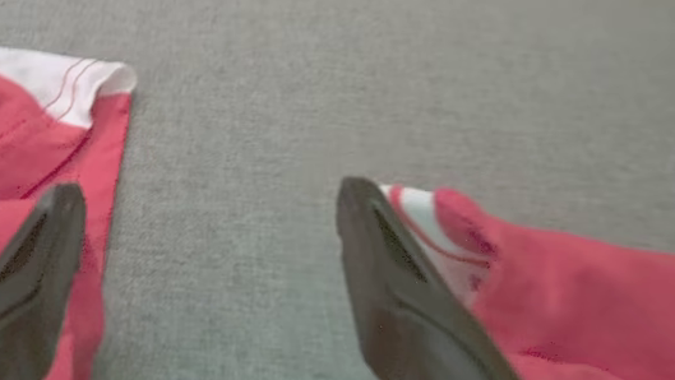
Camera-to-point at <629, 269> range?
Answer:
16.2 cm
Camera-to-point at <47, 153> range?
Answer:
17.2 cm
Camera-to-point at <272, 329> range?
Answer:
16.5 cm
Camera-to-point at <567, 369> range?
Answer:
13.8 cm
